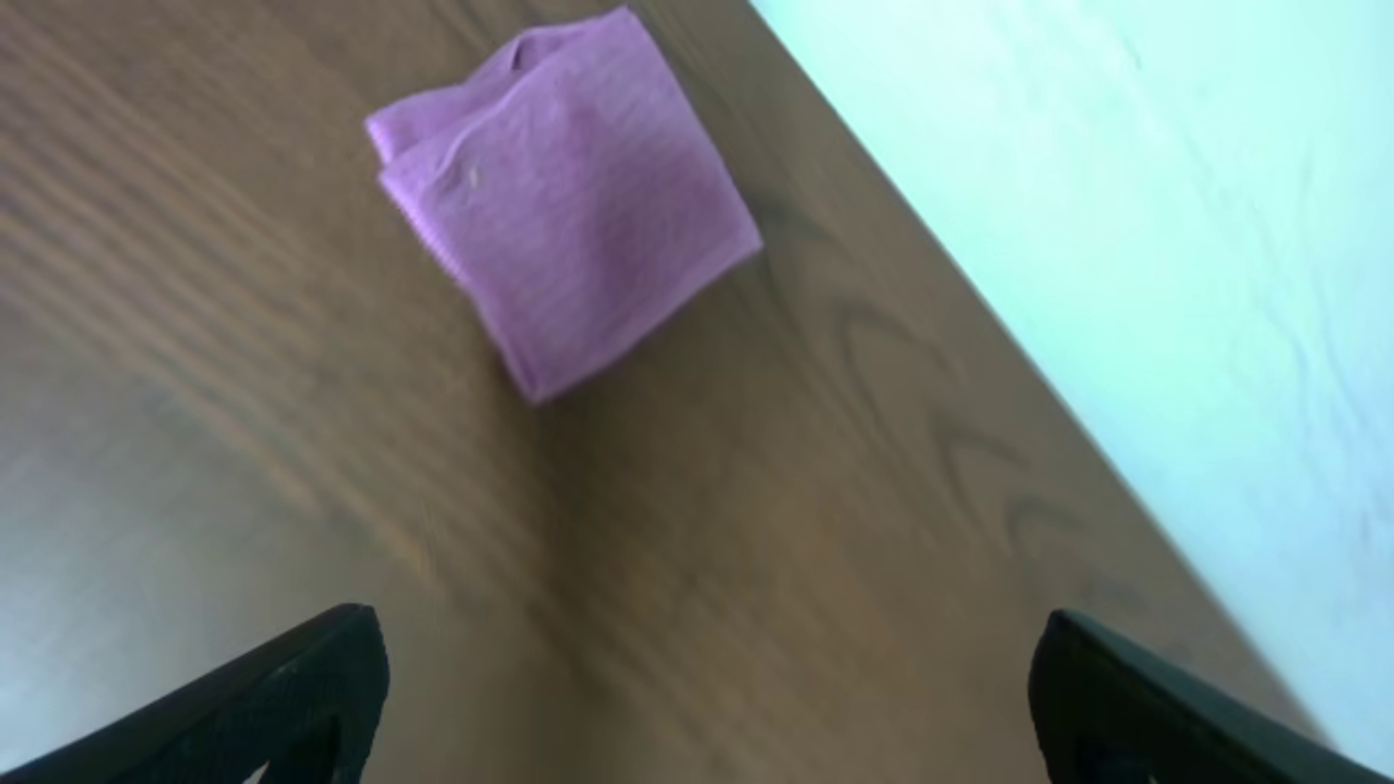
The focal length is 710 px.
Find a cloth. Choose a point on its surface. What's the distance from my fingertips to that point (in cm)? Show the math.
Where the fingertips would meet: pixel (695, 643), depth ~ 9.5 cm
Cloth: pixel (558, 184), depth ~ 29.2 cm
Forward = object depth - fingertip depth = 29.2 - 9.5 = 19.7 cm
Right of the fingertips ~ -5.9 cm
Down from the fingertips ~ -12.0 cm
Straight-line distance = sqrt(forward**2 + right**2 + down**2) = sqrt(19.7**2 + (-5.9)**2 + (-12.0)**2) = 23.8 cm
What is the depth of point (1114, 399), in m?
0.53
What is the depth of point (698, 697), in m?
0.36
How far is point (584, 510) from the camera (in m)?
0.33
